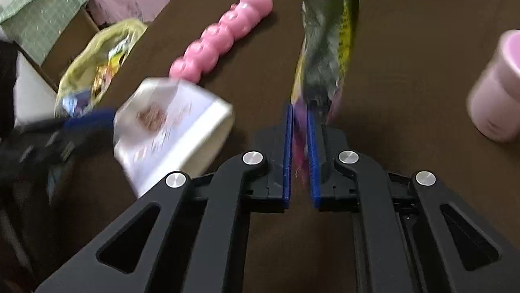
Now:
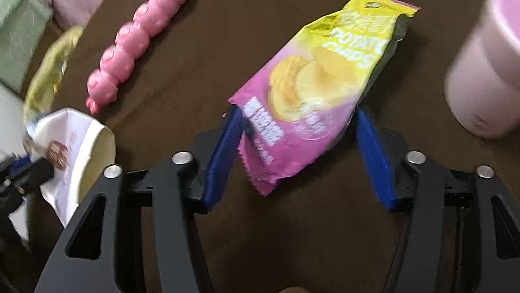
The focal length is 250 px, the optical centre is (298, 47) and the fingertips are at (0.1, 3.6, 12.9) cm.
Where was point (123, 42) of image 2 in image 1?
[211, 38]
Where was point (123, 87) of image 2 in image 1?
[204, 78]
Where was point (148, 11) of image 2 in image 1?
[236, 17]
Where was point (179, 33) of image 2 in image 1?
[260, 41]
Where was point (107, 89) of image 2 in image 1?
[194, 76]
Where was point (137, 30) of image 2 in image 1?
[224, 31]
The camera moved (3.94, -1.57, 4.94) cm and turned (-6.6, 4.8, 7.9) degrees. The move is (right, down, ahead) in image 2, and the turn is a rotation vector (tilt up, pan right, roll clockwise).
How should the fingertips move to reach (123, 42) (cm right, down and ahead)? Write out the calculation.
Match in image 1: (211, 38)
Lens distortion: too large to triangulate
Depth ≈ 16.5 cm
Right of the camera ≈ -14.2 cm
Down from the camera ≈ -0.5 cm
From the fingertips = (right, down, depth) - fingertips = (-14.2, -0.5, 16.5) - (0.1, 3.6, 12.9) = (-14.3, -4.1, 3.6) cm
Is that point where the fingertips would close? no
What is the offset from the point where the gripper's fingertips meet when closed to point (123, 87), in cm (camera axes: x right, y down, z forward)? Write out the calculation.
Match in image 1: (204, 78)
Lens distortion: too large to triangulate
Depth ≈ 16.4 cm
Right of the camera ≈ -14.2 cm
Down from the camera ≈ 3.2 cm
From the fingertips = (right, down, depth) - fingertips = (-14.2, 3.2, 16.4) - (0.1, 3.6, 12.9) = (-14.3, -0.4, 3.5) cm
Is that point where the fingertips would close? no
